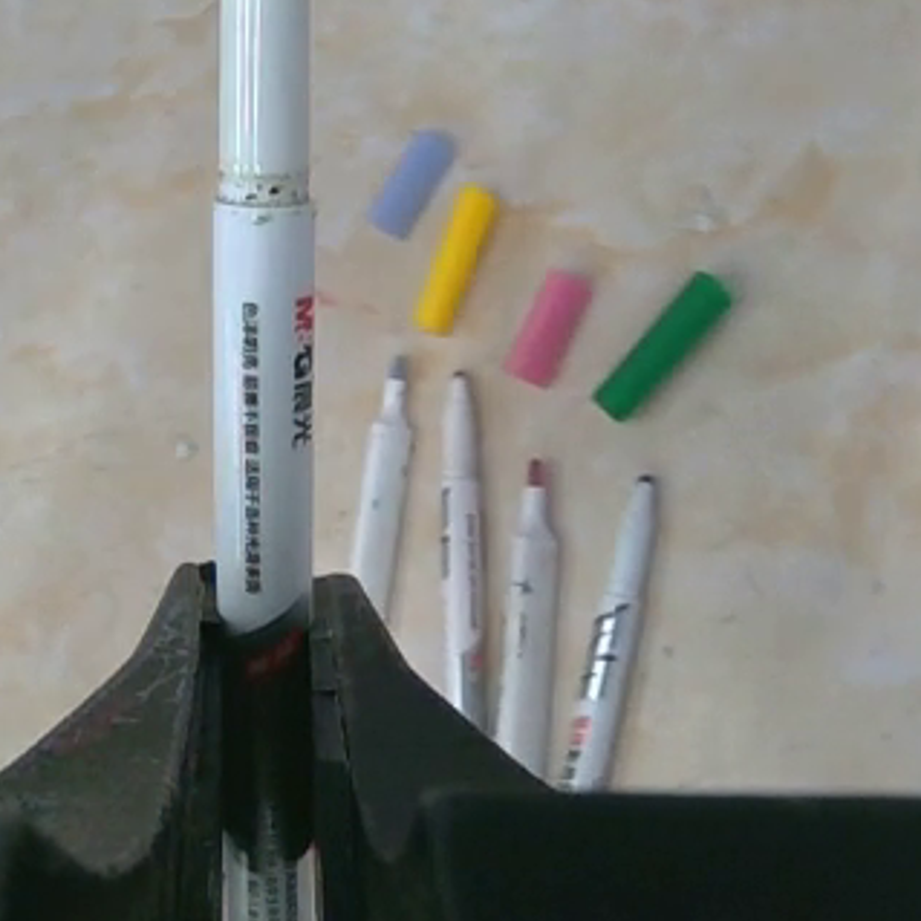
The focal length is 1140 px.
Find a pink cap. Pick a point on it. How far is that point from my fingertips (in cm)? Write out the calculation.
Where the fingertips would meet: pixel (286, 593), depth ≈ 14.9 cm
Pink cap: pixel (561, 298), depth ≈ 30.0 cm
Ahead = object depth - fingertip depth = 30.0 - 14.9 = 15.1 cm
Right of the fingertips ≈ 6.9 cm
Down from the fingertips ≈ -5.7 cm
Straight-line distance = √(ahead² + right² + down²) = √(15.1² + 6.9² + (-5.7)²) = 17.6 cm
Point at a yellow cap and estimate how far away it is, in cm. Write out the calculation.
Pixel: (477, 206)
Edge pixels: (427, 331), (483, 188)
Size in pixels = √((483 - 427)² + (331 - 188)²) = 154 px
Real size ≈ 4.2 cm
Depth = focal length · real size / size in pixels = 1140 · 4.2 / 154 = 31.1 cm
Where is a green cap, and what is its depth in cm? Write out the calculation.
Pixel: (703, 301)
Edge pixels: (606, 413), (720, 282)
Size in pixels = √((720 - 606)² + (413 - 282)²) = 174 px
Real size ≈ 4.2 cm
Depth = focal length · real size / size in pixels = 1140 · 4.2 / 174 = 27.5 cm
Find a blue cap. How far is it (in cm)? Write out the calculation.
Pixel: (425, 157)
Edge pixels: (385, 232), (440, 134)
Size in pixels = √((440 - 385)² + (232 - 134)²) = 112 px
Real size ≈ 3.3 cm
Depth = focal length · real size / size in pixels = 1140 · 3.3 / 112 = 33.6 cm
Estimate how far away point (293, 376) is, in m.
0.11
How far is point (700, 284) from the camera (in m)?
0.28
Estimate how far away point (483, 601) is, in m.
0.30
